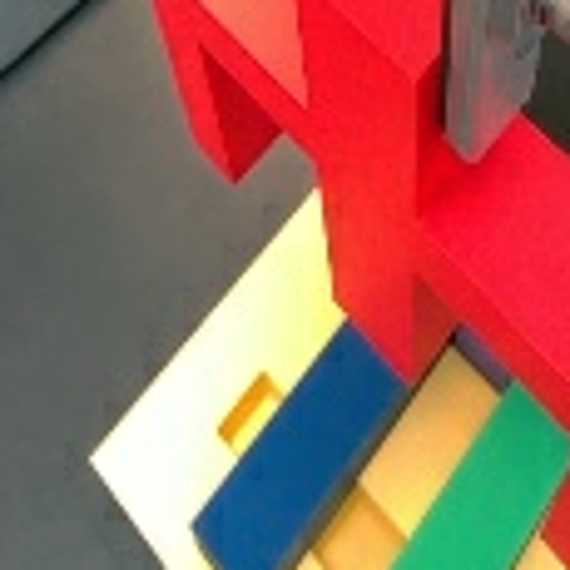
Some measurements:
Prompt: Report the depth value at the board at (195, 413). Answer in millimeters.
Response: 383 mm

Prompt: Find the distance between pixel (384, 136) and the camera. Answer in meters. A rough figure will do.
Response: 0.15 m

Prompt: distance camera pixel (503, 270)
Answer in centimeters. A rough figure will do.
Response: 15 cm

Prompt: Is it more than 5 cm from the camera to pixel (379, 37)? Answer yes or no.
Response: yes

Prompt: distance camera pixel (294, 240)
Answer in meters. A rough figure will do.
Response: 0.41 m

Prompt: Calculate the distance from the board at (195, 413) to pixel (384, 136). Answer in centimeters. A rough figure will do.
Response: 25 cm

